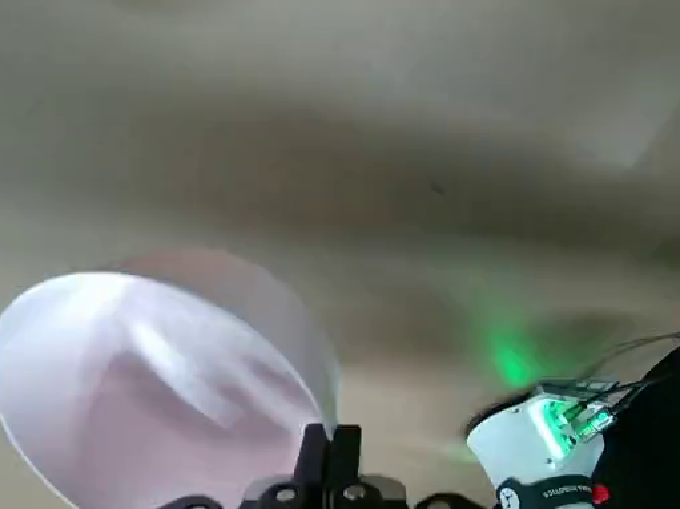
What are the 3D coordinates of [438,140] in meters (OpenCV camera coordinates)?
(0.076, -0.088, 0.395)

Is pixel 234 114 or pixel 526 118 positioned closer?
pixel 234 114

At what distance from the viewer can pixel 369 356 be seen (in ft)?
1.896

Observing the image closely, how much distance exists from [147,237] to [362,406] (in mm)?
366

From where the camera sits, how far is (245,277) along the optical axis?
16.0 centimetres

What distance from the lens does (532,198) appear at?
1.501 feet

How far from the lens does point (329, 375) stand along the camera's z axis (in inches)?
6.43

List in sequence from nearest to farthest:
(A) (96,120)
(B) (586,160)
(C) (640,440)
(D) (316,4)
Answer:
1. (D) (316,4)
2. (A) (96,120)
3. (B) (586,160)
4. (C) (640,440)

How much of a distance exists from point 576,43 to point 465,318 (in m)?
0.303

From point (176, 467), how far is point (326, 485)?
0.356 ft

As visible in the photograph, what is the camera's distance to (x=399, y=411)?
0.681m

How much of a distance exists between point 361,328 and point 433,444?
341mm

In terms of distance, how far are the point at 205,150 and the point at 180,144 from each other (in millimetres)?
17

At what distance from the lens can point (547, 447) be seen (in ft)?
2.180

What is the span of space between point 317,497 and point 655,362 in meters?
0.796

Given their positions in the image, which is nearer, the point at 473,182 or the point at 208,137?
the point at 208,137

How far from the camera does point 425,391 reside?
0.658 m

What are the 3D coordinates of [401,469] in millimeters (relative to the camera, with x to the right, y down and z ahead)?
(99, 347, 815)

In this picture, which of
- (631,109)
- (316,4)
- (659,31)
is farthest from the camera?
(631,109)

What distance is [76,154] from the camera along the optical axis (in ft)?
1.146

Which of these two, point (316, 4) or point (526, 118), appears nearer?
point (316, 4)

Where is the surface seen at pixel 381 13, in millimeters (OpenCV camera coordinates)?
(26, -150, 323)

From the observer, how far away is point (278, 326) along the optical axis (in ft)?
0.494
